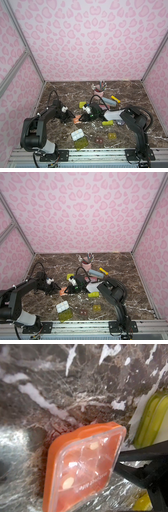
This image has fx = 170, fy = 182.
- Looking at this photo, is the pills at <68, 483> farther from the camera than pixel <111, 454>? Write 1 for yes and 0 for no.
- 0
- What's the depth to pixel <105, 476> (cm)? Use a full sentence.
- From the lens, pixel <105, 476> is about 15.1 centimetres away.
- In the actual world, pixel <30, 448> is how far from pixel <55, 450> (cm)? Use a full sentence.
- Pixel <55, 450> lies at a distance from pixel <30, 448> of about 1.7 centimetres.
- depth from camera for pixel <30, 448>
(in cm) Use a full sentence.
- Pixel <30, 448> has a depth from the camera of 10.1 centimetres.
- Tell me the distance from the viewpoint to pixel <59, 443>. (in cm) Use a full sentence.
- Looking through the camera, pixel <59, 443> is about 9.9 centimetres away.
